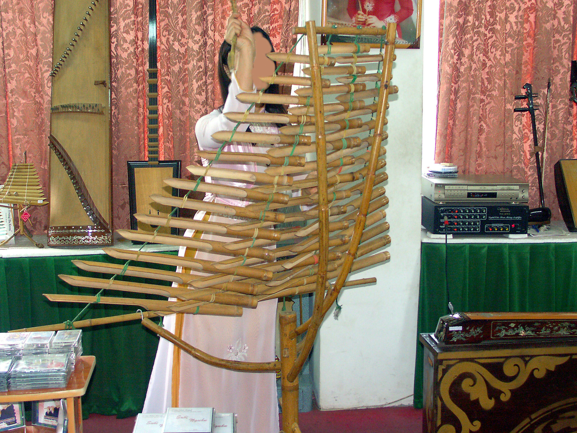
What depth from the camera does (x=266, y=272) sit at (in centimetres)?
129

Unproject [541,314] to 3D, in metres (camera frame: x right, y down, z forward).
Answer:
(0.83, 0.32, 1.83)

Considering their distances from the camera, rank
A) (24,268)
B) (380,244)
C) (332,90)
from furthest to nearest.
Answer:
(24,268) → (380,244) → (332,90)

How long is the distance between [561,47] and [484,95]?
0.48 meters

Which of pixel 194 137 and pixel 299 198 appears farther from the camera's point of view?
pixel 194 137

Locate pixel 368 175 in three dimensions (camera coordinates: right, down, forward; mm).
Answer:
(186, -97, 1275)

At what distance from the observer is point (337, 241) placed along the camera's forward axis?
1366mm

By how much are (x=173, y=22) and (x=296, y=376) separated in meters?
2.01

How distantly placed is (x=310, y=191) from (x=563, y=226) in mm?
2243

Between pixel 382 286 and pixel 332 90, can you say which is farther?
pixel 382 286

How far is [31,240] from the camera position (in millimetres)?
2543

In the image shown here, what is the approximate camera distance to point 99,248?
98.0 inches

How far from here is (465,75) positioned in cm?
303

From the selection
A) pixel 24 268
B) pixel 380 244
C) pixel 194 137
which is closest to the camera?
pixel 380 244

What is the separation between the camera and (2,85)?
107 inches

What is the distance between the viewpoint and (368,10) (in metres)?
2.34

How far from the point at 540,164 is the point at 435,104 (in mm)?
652

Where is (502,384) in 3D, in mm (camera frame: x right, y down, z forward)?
(690, 542, 1796)

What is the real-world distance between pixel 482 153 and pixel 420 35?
959 millimetres

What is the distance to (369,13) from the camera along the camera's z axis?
2.34 metres

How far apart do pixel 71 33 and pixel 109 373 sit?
1629 millimetres

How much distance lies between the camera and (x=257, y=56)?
1.29m

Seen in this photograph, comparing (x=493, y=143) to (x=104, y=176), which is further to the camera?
(x=493, y=143)
